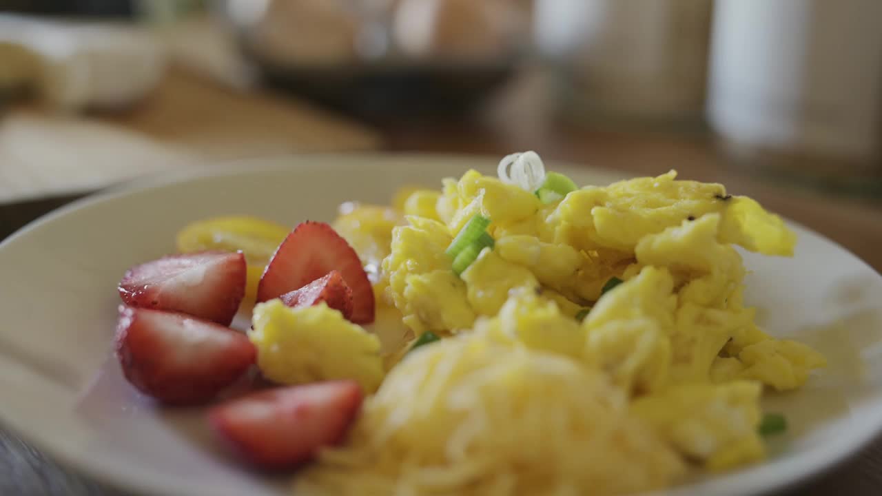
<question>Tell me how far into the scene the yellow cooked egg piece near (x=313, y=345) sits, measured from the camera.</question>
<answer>0.341m</answer>
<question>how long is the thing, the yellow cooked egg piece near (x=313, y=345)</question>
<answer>0.034m</answer>
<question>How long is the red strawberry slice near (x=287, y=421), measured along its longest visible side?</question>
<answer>0.033m</answer>
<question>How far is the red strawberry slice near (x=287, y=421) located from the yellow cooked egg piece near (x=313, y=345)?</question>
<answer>0.037m</answer>
